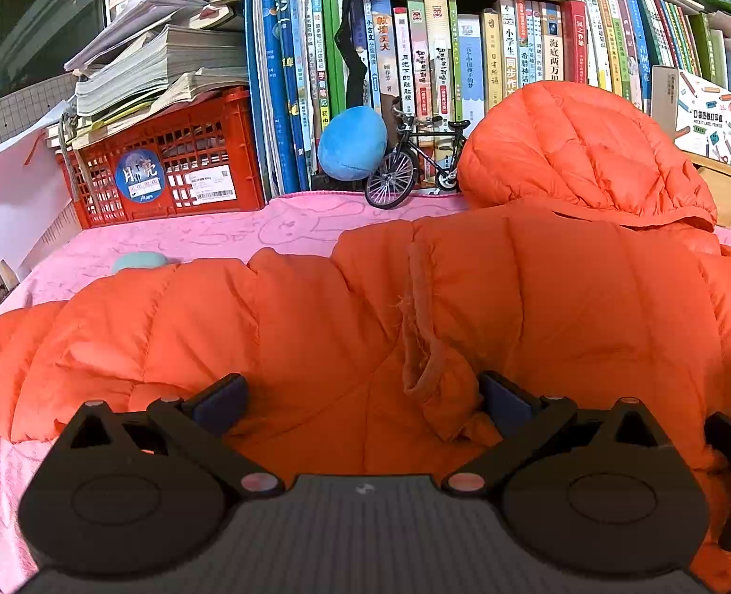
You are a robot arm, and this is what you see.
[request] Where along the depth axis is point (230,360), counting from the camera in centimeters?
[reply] 14.0 cm
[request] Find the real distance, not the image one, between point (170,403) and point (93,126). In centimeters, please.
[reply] 35.8 cm
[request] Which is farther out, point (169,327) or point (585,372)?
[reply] point (169,327)
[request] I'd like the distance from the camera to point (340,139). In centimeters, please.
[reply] 30.4 cm
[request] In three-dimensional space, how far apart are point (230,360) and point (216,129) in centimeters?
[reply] 29.7 cm
